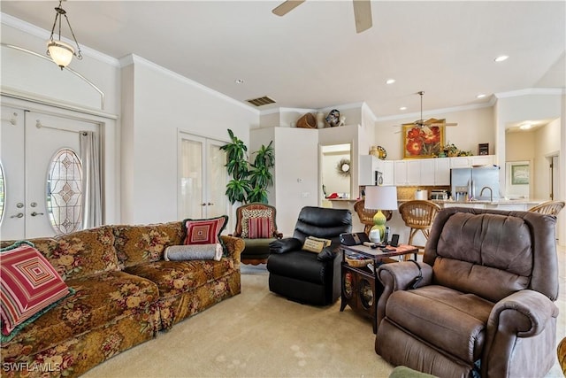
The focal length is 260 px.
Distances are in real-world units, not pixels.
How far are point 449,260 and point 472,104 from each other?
554 centimetres

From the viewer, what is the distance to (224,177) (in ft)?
18.2

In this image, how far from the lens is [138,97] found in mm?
3770

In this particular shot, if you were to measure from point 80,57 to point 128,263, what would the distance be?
250 cm

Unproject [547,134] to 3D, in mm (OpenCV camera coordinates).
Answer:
(5687, -1177, 5684)

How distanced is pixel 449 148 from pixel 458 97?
123cm

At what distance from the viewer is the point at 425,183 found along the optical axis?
252 inches

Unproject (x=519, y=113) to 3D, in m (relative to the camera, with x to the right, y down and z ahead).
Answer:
(4.77, -1.52, 5.34)

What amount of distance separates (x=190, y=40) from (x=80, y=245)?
8.68 feet

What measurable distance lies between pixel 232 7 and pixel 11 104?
262 cm

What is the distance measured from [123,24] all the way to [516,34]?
184 inches

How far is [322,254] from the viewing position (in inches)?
106

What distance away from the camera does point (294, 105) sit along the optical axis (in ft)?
19.7

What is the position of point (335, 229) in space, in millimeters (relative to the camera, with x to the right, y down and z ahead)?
(624, 482, 3139)

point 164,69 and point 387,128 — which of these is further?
point 387,128

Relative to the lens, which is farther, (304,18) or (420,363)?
(304,18)

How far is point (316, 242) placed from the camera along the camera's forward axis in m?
3.02

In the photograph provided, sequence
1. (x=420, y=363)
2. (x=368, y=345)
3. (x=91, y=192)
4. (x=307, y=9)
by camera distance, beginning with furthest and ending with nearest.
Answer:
1. (x=91, y=192)
2. (x=307, y=9)
3. (x=368, y=345)
4. (x=420, y=363)

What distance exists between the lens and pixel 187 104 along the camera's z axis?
455cm

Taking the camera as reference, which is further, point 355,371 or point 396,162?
point 396,162

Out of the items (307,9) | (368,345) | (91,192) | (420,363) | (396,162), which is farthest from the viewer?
(396,162)

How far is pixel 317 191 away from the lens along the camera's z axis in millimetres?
5891

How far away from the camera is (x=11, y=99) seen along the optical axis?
2871 mm
